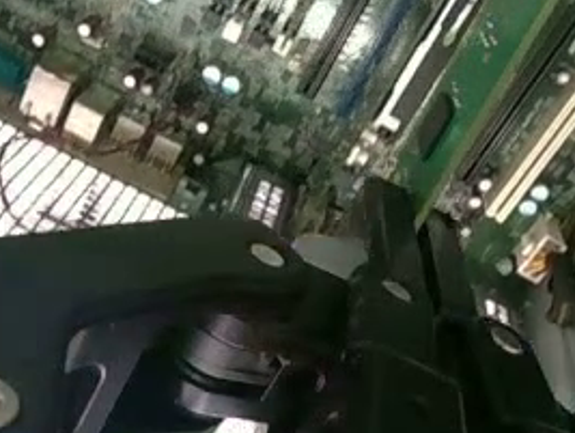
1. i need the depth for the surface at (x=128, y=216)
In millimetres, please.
360 millimetres.
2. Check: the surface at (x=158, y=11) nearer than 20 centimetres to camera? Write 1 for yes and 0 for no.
0
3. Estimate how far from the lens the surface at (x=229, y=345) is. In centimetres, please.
Around 11.2 centimetres.
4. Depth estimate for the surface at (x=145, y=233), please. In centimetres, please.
Close to 10.9 centimetres.
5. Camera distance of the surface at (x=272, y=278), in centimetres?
That's 11.3 centimetres.
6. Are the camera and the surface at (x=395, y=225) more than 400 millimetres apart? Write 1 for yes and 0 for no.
0
